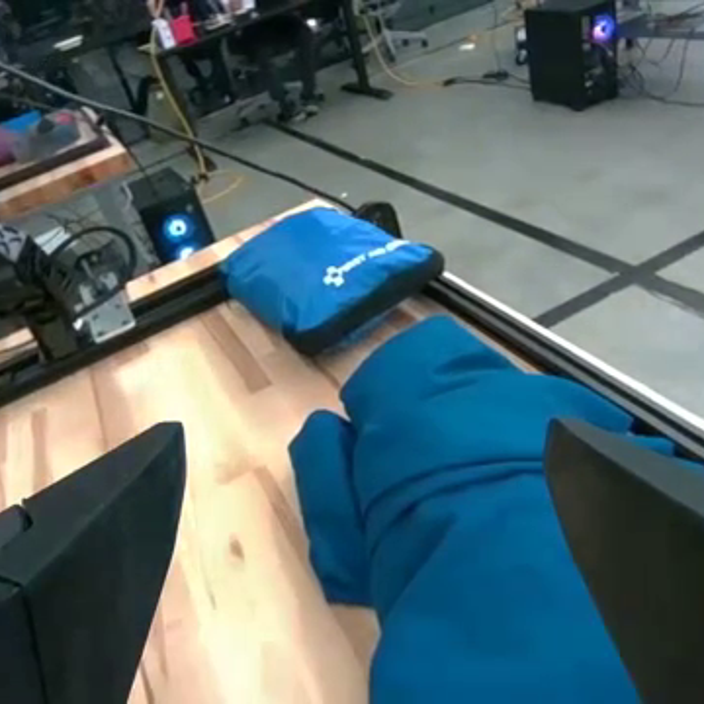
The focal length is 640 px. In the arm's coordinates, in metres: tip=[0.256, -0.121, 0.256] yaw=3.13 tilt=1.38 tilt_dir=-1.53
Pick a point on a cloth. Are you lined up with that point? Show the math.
Cloth: pixel (437, 544)
Spot straight below the gripper: below the picture
Offset right in the picture ≈ -0.008 m
Offset up in the picture ≈ 0.144 m
Picture right, in the arm's axes = (cos(yaw), sin(yaw)) = (cos(3.13), sin(3.13)) = (-1.000, 0.012)
Picture up, in the arm's axes = (-sin(yaw), cos(yaw)) = (-0.012, -1.000)
Move = offset right * picture right + offset up * picture up = -0.008 * (-1.000, 0.012) + 0.144 * (-0.012, -1.000) = (0.006, -0.144) m
Goal = tip + move = (0.256, -0.121) + (0.006, -0.144) = (0.262, -0.265) m
Distance to move = sqrt(0.006^2 + (-0.144)^2) = 0.144 m
Lined up (within 0.02 m)? 0.144 >= 0.02, so no
